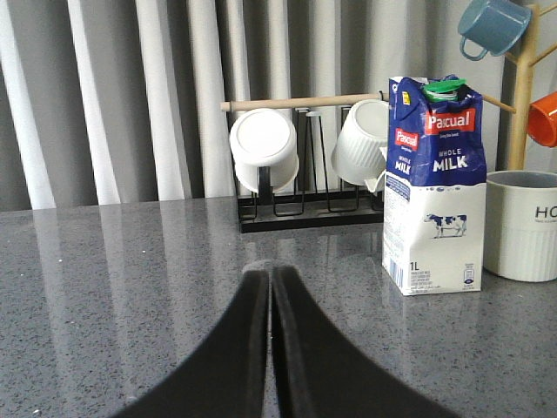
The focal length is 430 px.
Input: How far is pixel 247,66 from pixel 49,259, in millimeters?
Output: 414 mm
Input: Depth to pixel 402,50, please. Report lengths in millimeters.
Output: 714 mm
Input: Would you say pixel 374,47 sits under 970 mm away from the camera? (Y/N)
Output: Y
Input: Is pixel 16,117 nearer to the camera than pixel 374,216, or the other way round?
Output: pixel 374,216
